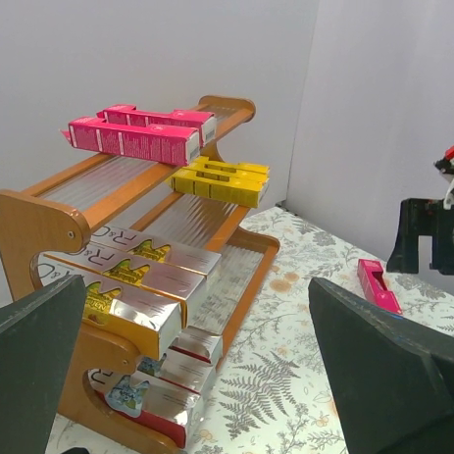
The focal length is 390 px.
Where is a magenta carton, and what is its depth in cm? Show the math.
Location: (158, 142)
Endpoints: (129, 156), (133, 126)
Apparent size = √((133 - 129)² + (156 - 126)²) = 30 px
Physical size ≈ 3.5 cm
Depth = focal length × physical size / apparent size = 390 × 3.5 / 30 = 45.5 cm
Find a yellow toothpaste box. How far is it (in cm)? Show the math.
Location: (146, 318)
Endpoints: (98, 328), (114, 280)
Apparent size = √((114 - 98)² + (328 - 280)²) = 51 px
Physical size ≈ 5.1 cm
Depth = focal length × physical size / apparent size = 390 × 5.1 / 51 = 39.0 cm
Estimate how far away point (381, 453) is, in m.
0.092
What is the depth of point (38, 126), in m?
0.583
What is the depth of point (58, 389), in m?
0.124
